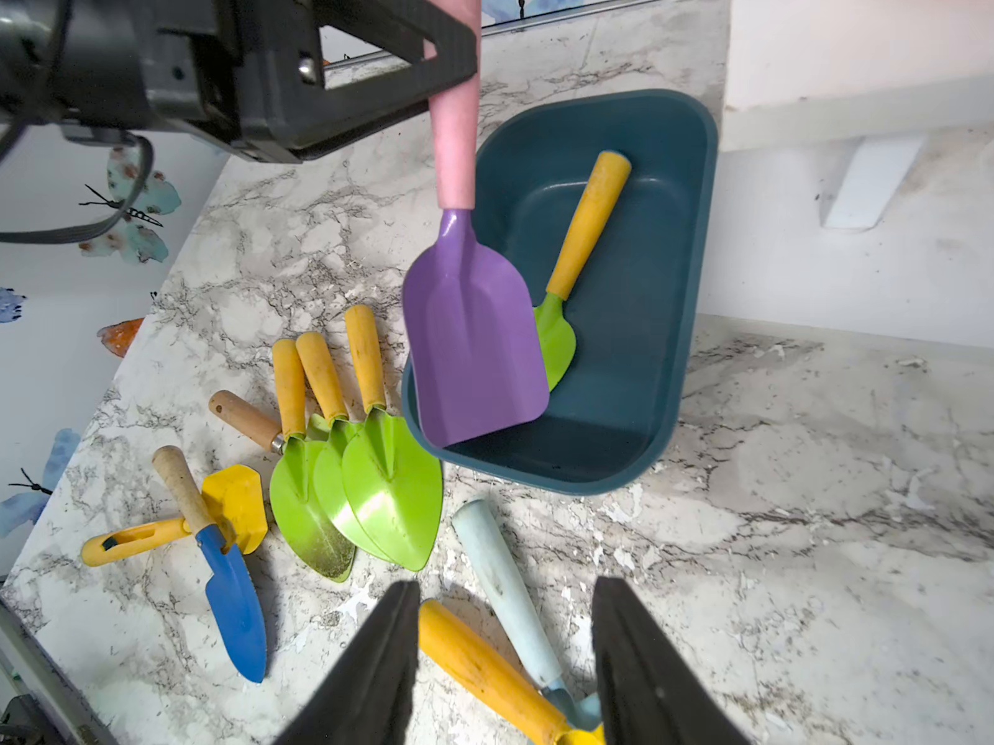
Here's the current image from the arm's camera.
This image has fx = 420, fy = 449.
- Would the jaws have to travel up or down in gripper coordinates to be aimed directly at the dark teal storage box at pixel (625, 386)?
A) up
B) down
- B
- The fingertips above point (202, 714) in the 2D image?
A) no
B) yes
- B
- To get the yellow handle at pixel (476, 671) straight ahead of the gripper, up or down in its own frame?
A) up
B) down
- B
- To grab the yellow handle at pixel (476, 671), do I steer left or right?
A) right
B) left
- B
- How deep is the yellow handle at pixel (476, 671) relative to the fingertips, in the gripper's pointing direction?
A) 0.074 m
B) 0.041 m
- A
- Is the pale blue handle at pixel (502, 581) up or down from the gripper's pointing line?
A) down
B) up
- A
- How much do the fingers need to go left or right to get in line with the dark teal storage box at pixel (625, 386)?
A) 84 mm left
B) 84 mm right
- B
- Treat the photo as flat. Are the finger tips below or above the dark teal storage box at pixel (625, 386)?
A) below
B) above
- A
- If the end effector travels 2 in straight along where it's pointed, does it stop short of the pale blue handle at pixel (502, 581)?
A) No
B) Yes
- B
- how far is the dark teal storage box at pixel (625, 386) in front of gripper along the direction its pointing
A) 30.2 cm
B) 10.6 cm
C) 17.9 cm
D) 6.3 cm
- C
